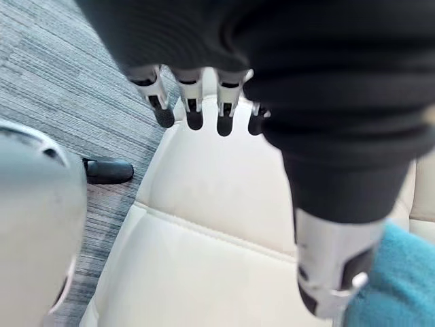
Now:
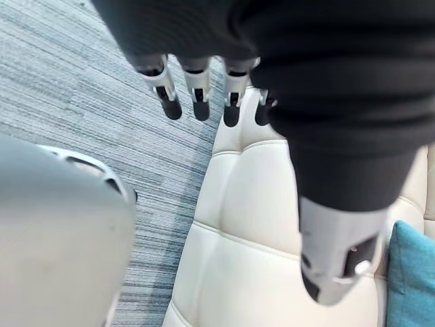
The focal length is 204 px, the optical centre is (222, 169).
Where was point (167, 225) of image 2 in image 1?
[110, 207]
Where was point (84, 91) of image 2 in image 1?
[26, 50]
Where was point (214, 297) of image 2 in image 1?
[103, 282]
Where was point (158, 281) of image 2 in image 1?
[93, 268]
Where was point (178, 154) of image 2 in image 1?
[132, 129]
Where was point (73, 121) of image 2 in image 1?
[8, 79]
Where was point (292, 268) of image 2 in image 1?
[191, 248]
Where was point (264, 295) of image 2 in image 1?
[146, 281]
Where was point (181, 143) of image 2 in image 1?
[137, 117]
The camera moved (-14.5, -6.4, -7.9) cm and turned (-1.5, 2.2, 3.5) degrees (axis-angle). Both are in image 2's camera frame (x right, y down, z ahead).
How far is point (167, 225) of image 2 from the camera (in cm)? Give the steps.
In image 1: (110, 207)
Lens distortion: small
With the camera's turn undone = (110, 207) rotated by (1.5, -2.2, -3.5) degrees = (103, 209)
Parallax in x = 103 - 167 = -64 px
Pixels from centre = 103 - 222 = -119 px
Depth = (focal length · move right - pixels from centre · move ahead) / parallax = (204 · (-14.5) - (-119) · (-7.9)) / (-64) = (-2958 - 940.1) / (-64) = -3898.1 / (-64) = 60.9 cm
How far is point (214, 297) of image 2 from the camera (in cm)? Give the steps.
In image 1: (103, 282)
Lens distortion: small
With the camera's turn undone = (103, 282) rotated by (1.5, -2.2, -3.5) degrees = (101, 285)
Parallax in x = 101 - 214 = -113 px
Pixels from centre = 101 - 222 = -121 px
Depth = (focal length · move right - pixels from centre · move ahead) / parallax = (204 · (-14.5) - (-121) · (-7.9)) / (-113) = (-2958 - 955.9) / (-113) = -3913.9 / (-113) = 34.6 cm
